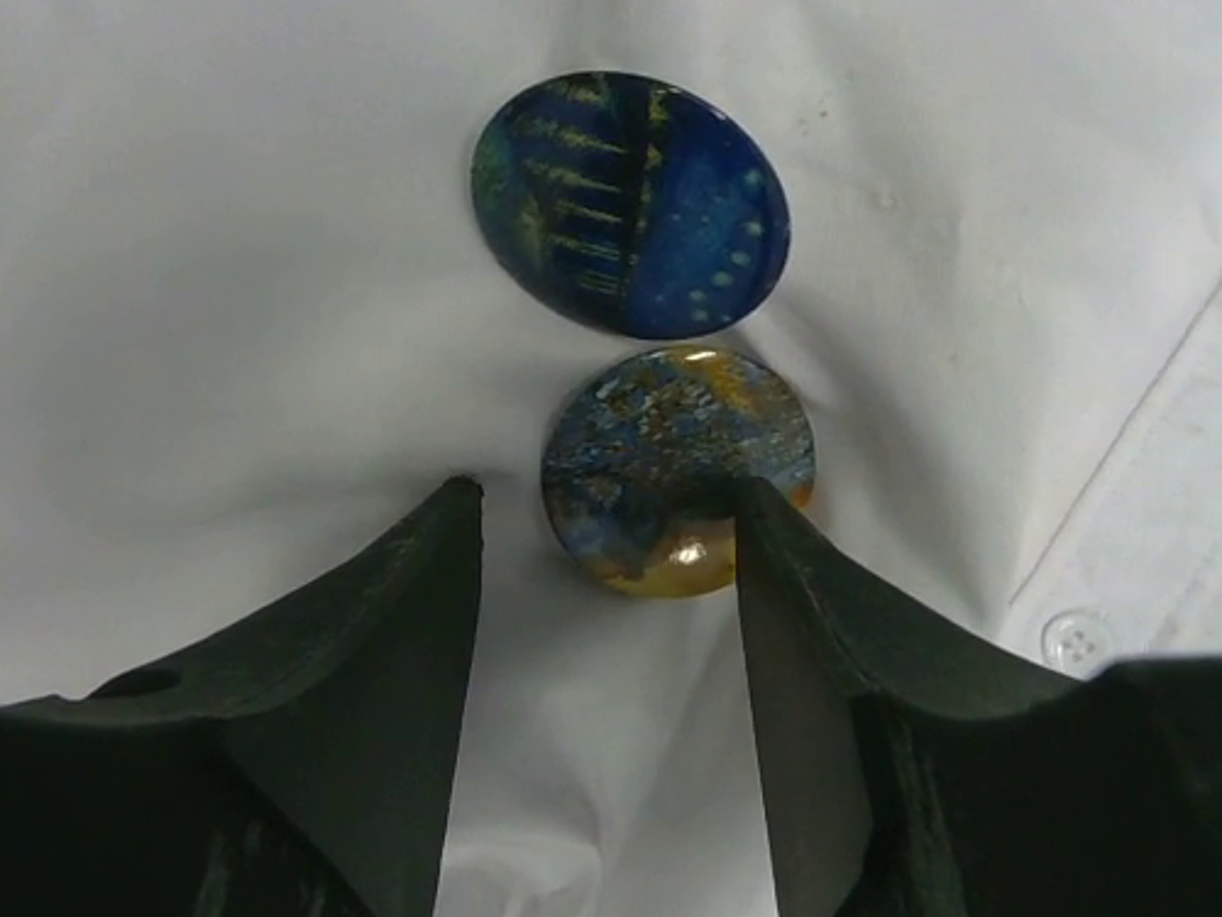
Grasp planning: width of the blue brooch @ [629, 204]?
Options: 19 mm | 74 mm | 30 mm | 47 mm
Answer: 47 mm
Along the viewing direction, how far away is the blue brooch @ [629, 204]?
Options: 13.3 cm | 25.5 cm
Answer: 13.3 cm
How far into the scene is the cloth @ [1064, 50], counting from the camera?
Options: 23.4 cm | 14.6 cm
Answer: 14.6 cm
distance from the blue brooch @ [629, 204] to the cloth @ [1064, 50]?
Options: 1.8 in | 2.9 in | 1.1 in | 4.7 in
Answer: 2.9 in
